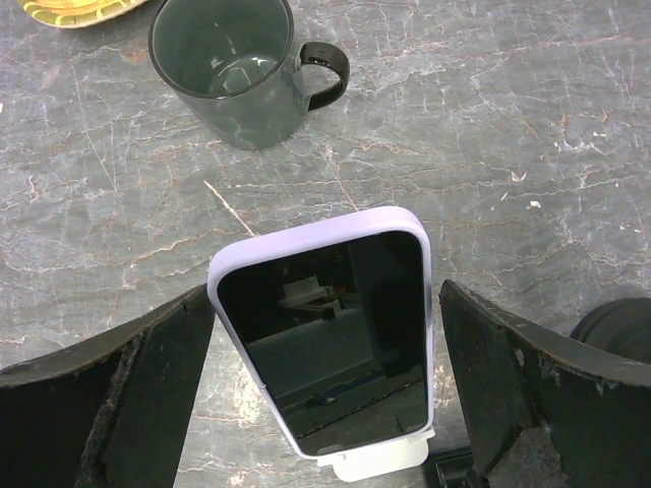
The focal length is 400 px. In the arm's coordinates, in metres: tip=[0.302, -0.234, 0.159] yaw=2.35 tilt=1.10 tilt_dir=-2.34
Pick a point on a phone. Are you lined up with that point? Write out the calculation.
Phone: pixel (321, 304)
Spot straight below the gripper: (326, 295)
Error right in the image ≈ -0.001 m
Error up in the image ≈ -0.004 m
Image right, in the arm's axes = (cos(yaw), sin(yaw)) = (cos(2.35), sin(2.35)) = (-0.703, 0.711)
Image up, in the arm's axes = (-sin(yaw), cos(yaw)) = (-0.711, -0.703)
Move = error right × image right + error up × image up = -0.001 × (-0.703, 0.711) + (-0.004) × (-0.711, -0.703) = (0.004, 0.002) m
New position = tip + move = (0.302, -0.234) + (0.004, 0.002) = (0.306, -0.232) m
Length of the move = √(0.004² + 0.002²) = 0.004 m
Lined up (within 0.02 m)? 0.004 < 0.02, so yes
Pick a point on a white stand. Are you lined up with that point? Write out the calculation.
White stand: pixel (376, 460)
Spot straight below the gripper: (326, 295)
Error right in the image ≈ 0.026 m
Error up in the image ≈ -0.097 m
Image right, in the arm's axes = (cos(yaw), sin(yaw)) = (cos(2.35), sin(2.35)) = (-0.703, 0.711)
Image up, in the arm's axes = (-sin(yaw), cos(yaw)) = (-0.711, -0.703)
Move = error right × image right + error up × image up = 0.026 × (-0.703, 0.711) + (-0.097) × (-0.711, -0.703) = (0.051, 0.087) m
New position = tip + move = (0.302, -0.234) + (0.051, 0.087) = (0.353, -0.147) m
Length of the move = √(0.051² + 0.087²) = 0.101 m
Lined up (within 0.02 m)? 0.101 ≥ 0.02, so no
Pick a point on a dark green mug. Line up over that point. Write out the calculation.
Dark green mug: pixel (229, 55)
Spot straight below the gripper: (326, 295)
Error right in the image ≈ -0.083 m
Error up in the image ≈ 0.198 m
Image right, in the arm's axes = (cos(yaw), sin(yaw)) = (cos(2.35), sin(2.35)) = (-0.703, 0.711)
Image up, in the arm's axes = (-sin(yaw), cos(yaw)) = (-0.711, -0.703)
Move = error right × image right + error up × image up = -0.083 × (-0.703, 0.711) + 0.198 × (-0.711, -0.703) = (-0.082, -0.198) m
New position = tip + move = (0.302, -0.234) + (-0.082, -0.198) = (0.220, -0.432) m
Length of the move = √((-0.082)² + (-0.198)²) = 0.214 m
Already lined up (within 0.02 m)? 0.214 ≥ 0.02, so no
